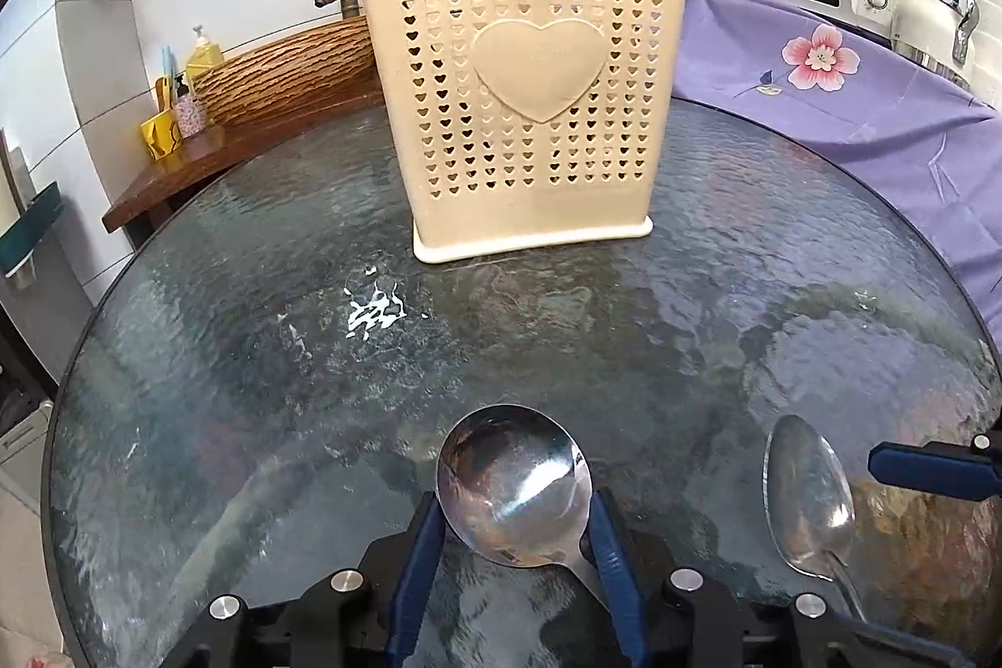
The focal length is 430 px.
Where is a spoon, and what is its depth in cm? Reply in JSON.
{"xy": [513, 488], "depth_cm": 11.4}
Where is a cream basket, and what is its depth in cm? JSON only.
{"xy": [525, 65], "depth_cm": 14.0}
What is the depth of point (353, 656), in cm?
6.4
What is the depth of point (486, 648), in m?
0.106
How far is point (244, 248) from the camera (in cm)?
25.2
